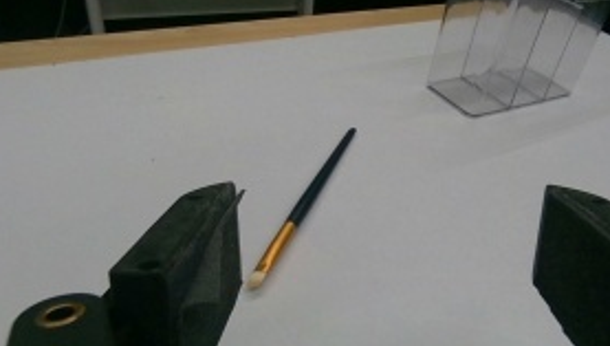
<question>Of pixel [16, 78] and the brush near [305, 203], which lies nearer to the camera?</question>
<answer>brush near [305, 203]</answer>
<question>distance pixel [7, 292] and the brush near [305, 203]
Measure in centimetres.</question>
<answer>14.0</answer>
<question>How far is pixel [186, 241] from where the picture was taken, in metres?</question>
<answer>0.078</answer>
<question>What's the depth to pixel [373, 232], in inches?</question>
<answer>10.0</answer>
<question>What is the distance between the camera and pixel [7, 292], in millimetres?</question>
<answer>206</answer>
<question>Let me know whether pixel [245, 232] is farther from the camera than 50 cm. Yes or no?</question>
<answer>no</answer>
